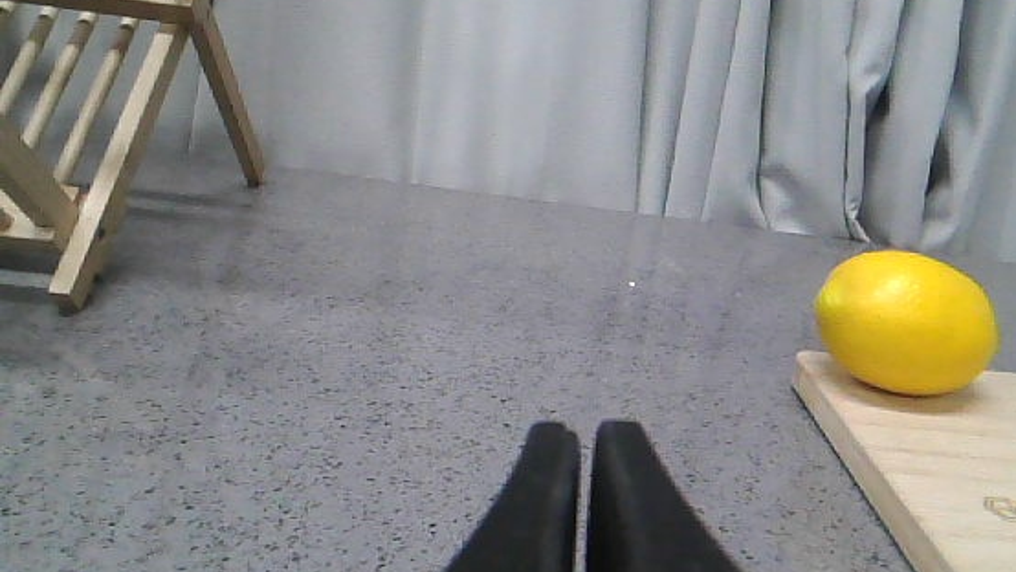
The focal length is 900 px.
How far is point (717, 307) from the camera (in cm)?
56.8
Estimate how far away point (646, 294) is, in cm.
57.2
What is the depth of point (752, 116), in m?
0.760
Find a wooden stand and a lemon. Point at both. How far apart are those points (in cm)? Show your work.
Wooden stand: pixel (50, 211), depth ≈ 42.0 cm
Lemon: pixel (906, 321), depth ≈ 38.8 cm
Difference across the image ≈ 38.7 cm
Depth difference = 42.0 − 38.8 = 3.2 cm
Straight-line distance = √(difference across the image² + depth difference²) = √(38.7² + 3.2²) = 38.8 cm
